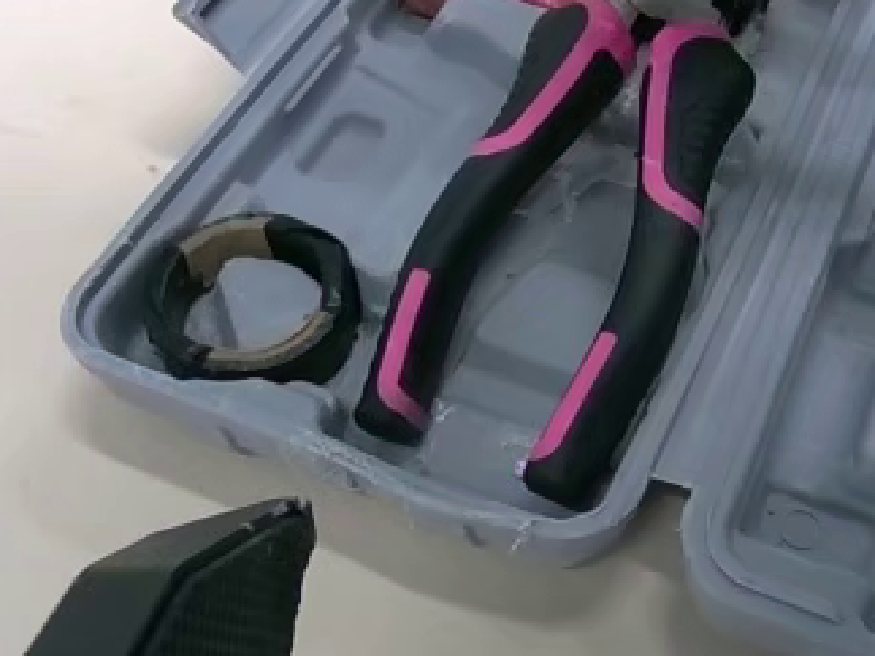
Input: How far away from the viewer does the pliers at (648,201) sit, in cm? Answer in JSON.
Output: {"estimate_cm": 20.7}
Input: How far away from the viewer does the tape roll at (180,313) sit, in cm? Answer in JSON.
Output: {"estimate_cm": 21.3}
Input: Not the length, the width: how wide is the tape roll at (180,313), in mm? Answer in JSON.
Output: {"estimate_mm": 43}
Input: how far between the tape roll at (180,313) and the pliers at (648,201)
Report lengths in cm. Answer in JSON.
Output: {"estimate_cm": 9.6}
